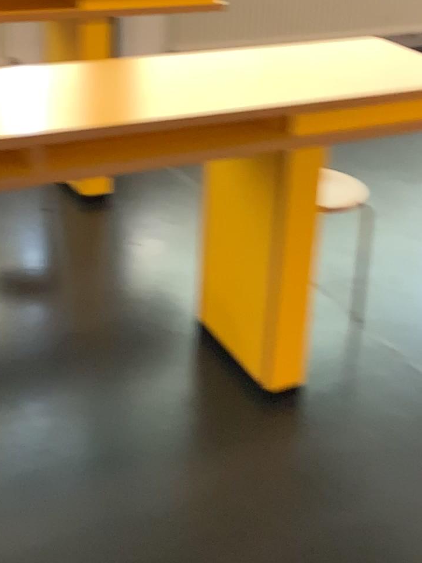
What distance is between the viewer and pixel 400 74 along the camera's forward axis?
8.23 ft

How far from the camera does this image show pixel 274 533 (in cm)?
220

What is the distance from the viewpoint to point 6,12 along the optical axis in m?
3.21

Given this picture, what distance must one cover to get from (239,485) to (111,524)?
13.2 inches

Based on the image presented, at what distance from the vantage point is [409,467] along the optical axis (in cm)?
244

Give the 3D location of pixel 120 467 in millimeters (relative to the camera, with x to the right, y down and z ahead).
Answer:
(-227, 465, 2375)

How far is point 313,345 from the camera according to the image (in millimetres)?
2807

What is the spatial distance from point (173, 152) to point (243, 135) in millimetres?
174

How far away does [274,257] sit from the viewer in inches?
101

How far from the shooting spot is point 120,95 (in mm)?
2185

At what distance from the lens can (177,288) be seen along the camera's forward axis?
3225mm

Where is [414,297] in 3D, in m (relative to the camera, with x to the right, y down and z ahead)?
(0.71, 0.05, 3.25)

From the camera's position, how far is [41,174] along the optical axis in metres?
1.98

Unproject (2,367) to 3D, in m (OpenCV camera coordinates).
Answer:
(-0.61, 0.25, 2.73)
